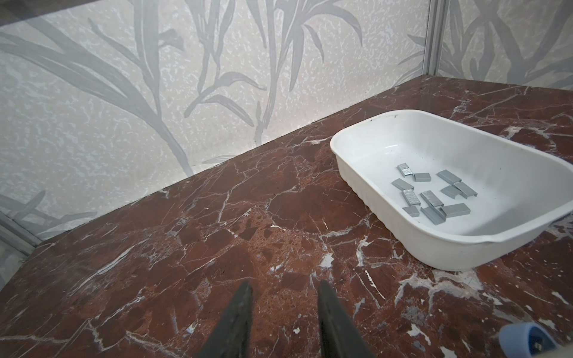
camera range to point (171, 198): 462 millimeters.
camera depth of point (353, 334): 63 millimeters.
farther from viewpoint point (236, 12) vs point (366, 171): Point (236, 12).
viewer distance to point (154, 240): 366 millimeters.
range to point (316, 115): 613 millimeters.
point (217, 44) camera range: 457 millimeters.
point-to-point distance point (353, 334)–point (217, 44): 544 millimeters.
